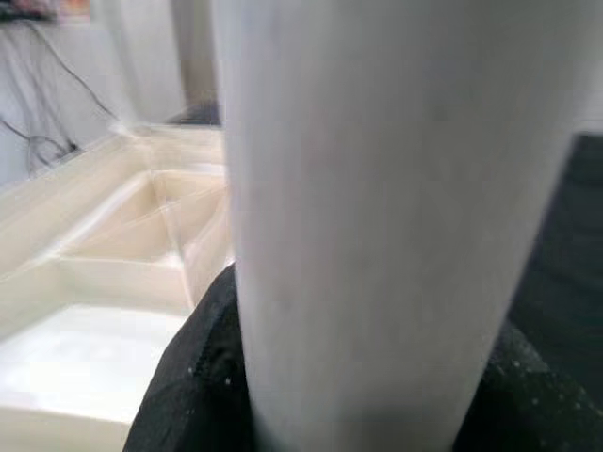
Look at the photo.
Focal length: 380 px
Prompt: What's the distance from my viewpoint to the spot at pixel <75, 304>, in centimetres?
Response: Its depth is about 26.0 centimetres.

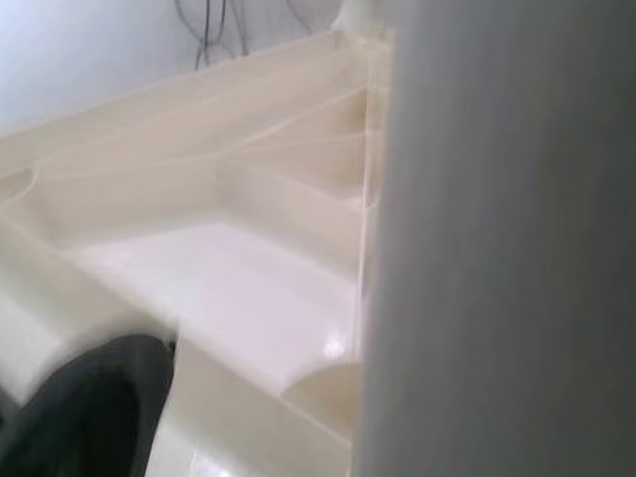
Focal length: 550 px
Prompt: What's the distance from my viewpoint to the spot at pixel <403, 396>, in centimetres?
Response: Its depth is about 9.2 centimetres.

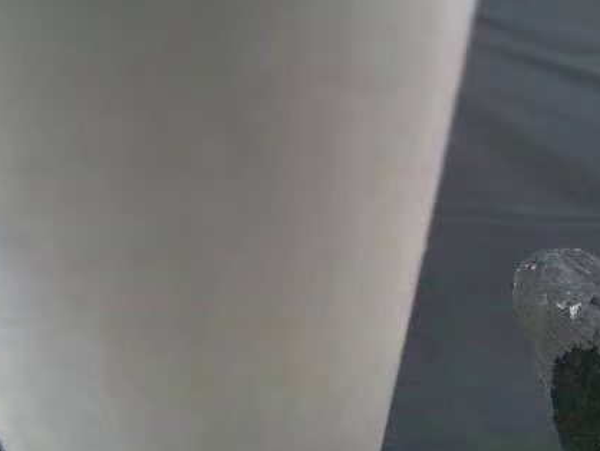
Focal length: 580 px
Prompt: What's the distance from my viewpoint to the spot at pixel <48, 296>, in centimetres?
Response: Its depth is about 5.4 centimetres.

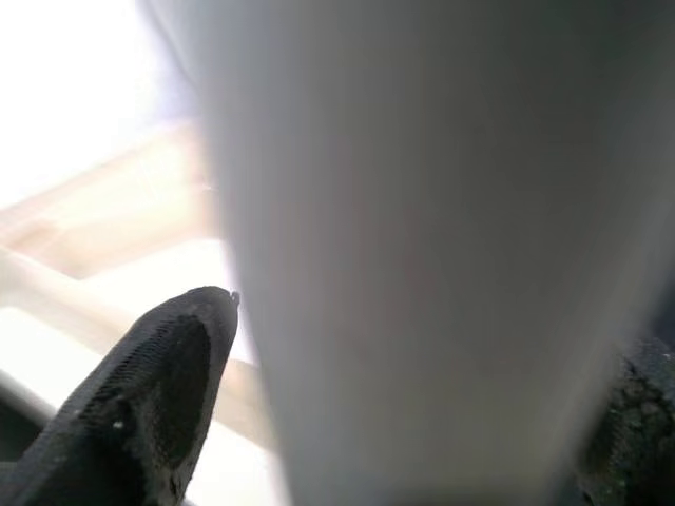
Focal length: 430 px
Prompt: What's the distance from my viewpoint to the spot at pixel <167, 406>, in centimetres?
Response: Its depth is about 7.0 centimetres.

